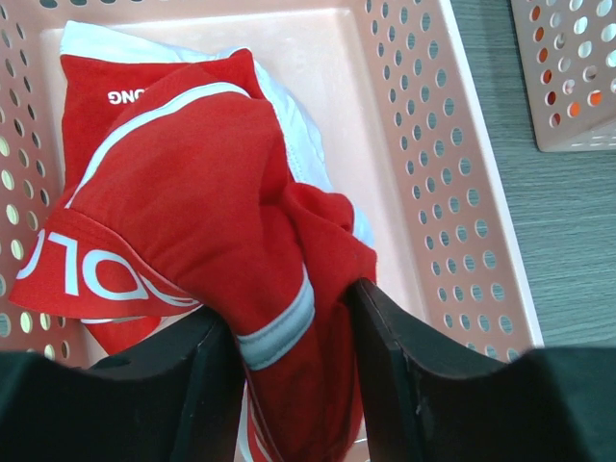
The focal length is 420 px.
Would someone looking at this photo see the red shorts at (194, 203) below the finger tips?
No.

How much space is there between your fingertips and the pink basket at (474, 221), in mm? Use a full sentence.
The gap between the jaw tips and the pink basket at (474, 221) is about 96 millimetres.

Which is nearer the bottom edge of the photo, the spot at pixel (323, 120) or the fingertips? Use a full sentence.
The fingertips are closer to the bottom edge than the spot at pixel (323, 120).

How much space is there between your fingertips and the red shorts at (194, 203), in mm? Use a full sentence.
The gap between the jaw tips and the red shorts at (194, 203) is about 54 millimetres.

